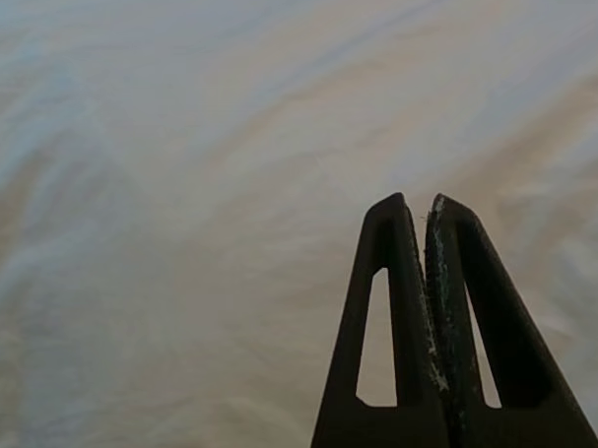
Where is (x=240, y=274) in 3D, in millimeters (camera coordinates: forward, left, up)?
(320, 27, -25)

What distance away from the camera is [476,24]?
0.371 meters

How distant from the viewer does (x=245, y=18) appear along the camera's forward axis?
15.89 inches

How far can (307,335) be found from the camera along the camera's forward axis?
0.314 m

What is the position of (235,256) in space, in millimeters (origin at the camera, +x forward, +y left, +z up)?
(322, 29, -16)

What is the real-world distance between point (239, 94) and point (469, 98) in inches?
4.90

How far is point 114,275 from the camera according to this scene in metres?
0.340

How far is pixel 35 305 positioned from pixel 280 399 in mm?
142

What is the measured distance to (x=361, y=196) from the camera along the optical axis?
31.6 cm

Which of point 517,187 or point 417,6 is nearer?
point 517,187

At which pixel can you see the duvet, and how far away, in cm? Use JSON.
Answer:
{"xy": [337, 82], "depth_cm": 35.4}

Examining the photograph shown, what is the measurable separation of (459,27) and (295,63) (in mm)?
99

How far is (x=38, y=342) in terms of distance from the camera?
36.0cm

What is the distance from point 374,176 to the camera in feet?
1.048

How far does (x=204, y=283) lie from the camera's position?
32.4 cm

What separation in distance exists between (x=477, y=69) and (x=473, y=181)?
7.4 cm
